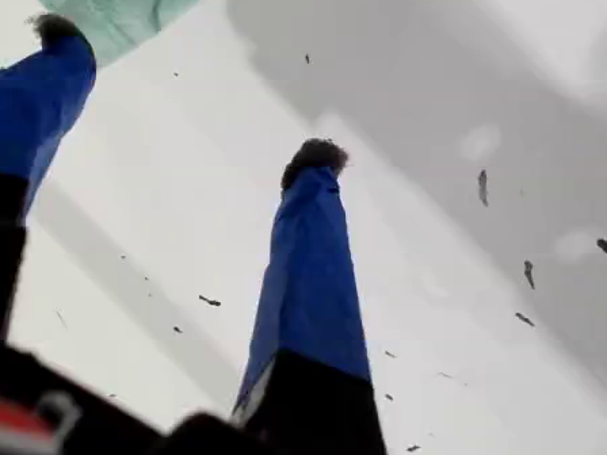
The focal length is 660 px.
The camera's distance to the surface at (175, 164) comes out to 24.3 cm.
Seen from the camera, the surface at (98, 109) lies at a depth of 25.1 cm.
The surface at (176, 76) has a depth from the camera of 22.0 cm.
